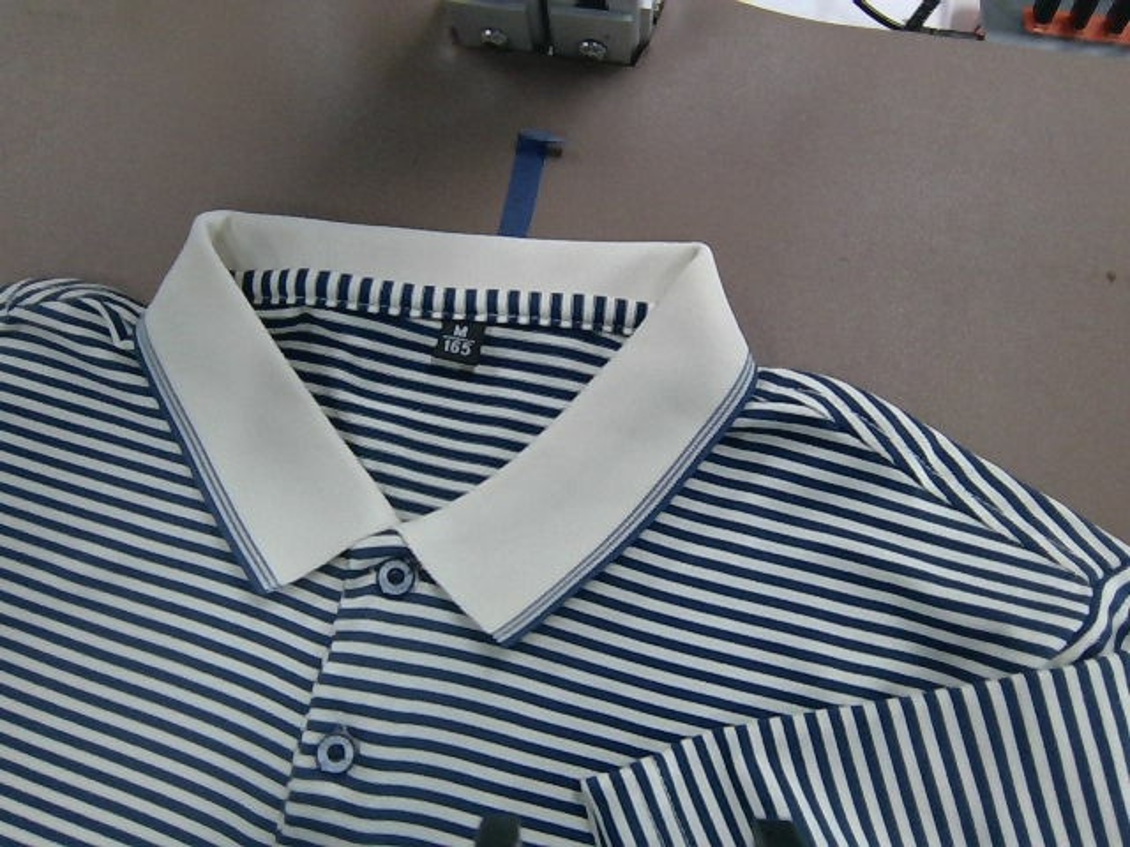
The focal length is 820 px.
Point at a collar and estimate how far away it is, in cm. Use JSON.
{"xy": [512, 547], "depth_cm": 23.7}
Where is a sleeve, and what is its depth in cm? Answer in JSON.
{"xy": [1014, 759], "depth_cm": 21.7}
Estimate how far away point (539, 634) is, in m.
0.236
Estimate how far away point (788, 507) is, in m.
0.242
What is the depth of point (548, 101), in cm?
27.7
